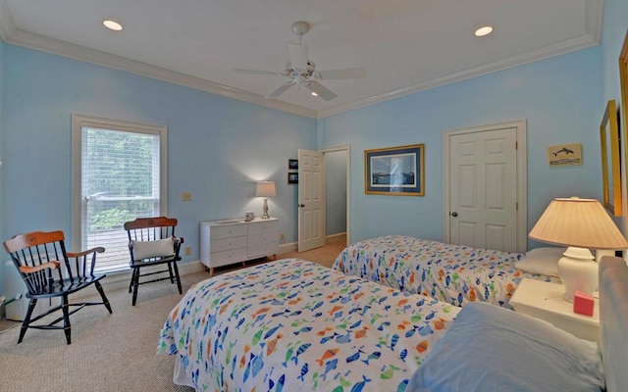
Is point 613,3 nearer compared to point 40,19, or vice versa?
point 613,3

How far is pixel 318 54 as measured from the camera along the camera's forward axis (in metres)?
3.08

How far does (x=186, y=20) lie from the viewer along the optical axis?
8.14ft

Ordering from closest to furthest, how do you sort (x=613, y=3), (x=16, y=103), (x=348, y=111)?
1. (x=613, y=3)
2. (x=16, y=103)
3. (x=348, y=111)

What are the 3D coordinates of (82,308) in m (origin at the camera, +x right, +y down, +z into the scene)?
(-2.34, 1.14, 2.75)

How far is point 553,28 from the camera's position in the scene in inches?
103

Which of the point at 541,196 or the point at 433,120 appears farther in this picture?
the point at 433,120

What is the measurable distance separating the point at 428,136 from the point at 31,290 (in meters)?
4.62

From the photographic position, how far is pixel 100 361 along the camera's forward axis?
1964 millimetres

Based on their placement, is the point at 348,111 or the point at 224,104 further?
the point at 348,111

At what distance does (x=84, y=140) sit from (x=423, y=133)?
433 centimetres

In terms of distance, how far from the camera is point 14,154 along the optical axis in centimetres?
271

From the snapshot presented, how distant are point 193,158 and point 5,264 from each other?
214cm

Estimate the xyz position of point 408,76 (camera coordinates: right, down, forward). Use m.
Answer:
(1.30, -1.64, 3.75)

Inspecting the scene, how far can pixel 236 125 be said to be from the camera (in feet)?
14.3

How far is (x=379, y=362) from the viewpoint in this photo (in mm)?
1003

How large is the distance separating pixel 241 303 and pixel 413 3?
261 cm

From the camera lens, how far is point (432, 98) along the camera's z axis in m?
3.93

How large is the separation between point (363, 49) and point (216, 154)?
253cm

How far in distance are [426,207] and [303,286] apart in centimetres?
286

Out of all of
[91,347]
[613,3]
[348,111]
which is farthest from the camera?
[348,111]

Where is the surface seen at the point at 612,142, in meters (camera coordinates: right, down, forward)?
(1.89, -0.34, 1.72)

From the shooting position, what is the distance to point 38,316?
2.45 m
